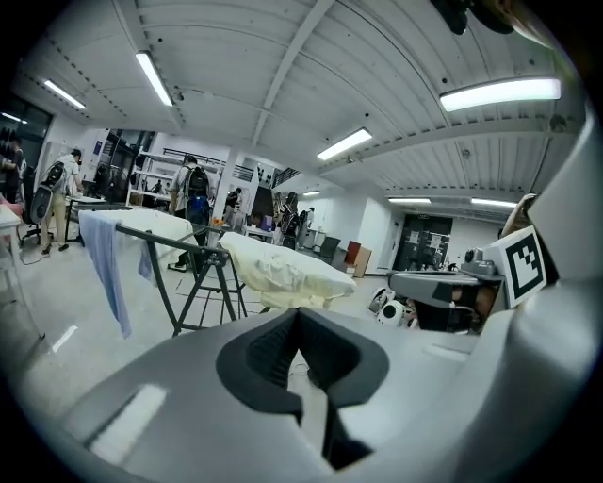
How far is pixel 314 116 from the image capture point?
1952 millimetres

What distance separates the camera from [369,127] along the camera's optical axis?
71.56 inches

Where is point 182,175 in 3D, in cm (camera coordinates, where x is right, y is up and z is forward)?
(-148.6, 79.9, 147.3)

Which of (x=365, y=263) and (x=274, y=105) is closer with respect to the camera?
(x=274, y=105)

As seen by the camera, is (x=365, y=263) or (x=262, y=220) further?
(x=365, y=263)

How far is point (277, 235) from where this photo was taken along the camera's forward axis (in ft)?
9.285

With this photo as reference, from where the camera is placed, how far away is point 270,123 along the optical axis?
92.87 inches

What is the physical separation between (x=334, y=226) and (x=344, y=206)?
78.1cm

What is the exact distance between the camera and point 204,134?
2.697 m

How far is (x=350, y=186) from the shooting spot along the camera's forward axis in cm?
445.4

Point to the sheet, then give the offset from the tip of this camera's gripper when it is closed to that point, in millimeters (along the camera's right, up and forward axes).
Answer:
(282,269), offset (-59, -59, 379)

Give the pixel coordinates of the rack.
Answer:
(193, 274)

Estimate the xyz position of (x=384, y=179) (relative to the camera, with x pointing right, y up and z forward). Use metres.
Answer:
(2.416, 1.578, 3.378)

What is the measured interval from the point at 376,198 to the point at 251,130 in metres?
3.920

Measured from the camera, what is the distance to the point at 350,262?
3.852 metres

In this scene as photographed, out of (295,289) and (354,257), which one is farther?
(354,257)

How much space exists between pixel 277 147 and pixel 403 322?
436.1cm

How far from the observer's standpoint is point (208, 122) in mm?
2430

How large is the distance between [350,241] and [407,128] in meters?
3.091
